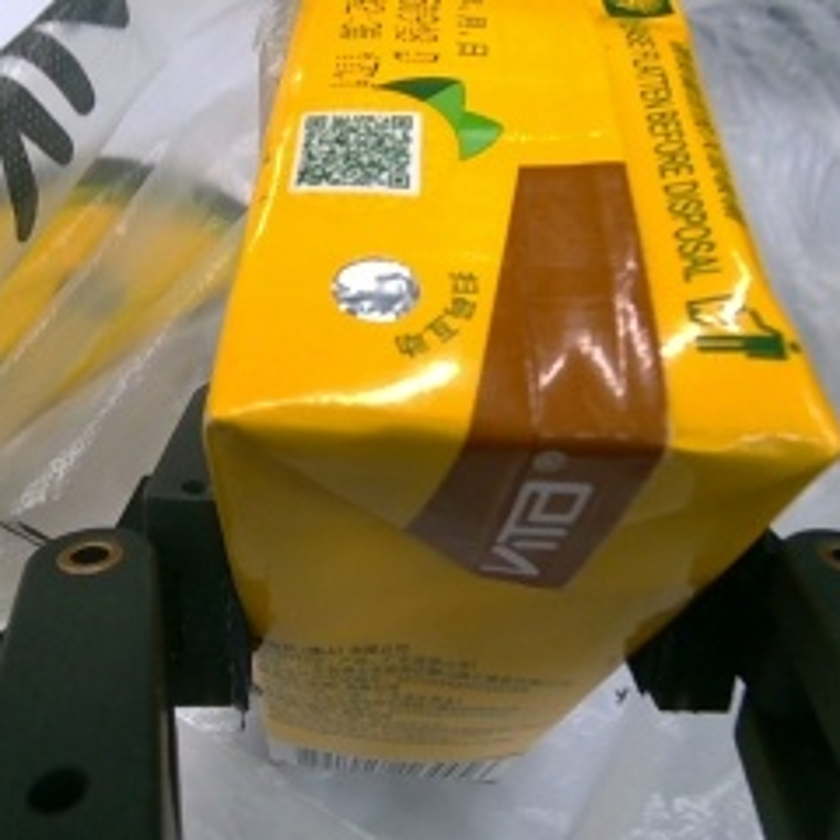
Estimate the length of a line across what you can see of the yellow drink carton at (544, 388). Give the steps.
Real size ≈ 4.4 cm
Edges: (215, 388), (817, 388)
Size in the image = 817 - 215 = 602 px
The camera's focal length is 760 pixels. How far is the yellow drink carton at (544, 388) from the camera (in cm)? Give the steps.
Distance = focal length · real size / size in the image = 760 · 4.4 / 602 = 5.6 cm
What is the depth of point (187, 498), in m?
0.08
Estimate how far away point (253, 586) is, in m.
0.07
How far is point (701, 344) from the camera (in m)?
0.06
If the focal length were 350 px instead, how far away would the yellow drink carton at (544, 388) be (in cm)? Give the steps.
Distance = focal length · real size / size in the image = 350 · 4.4 / 602 = 2.6 cm
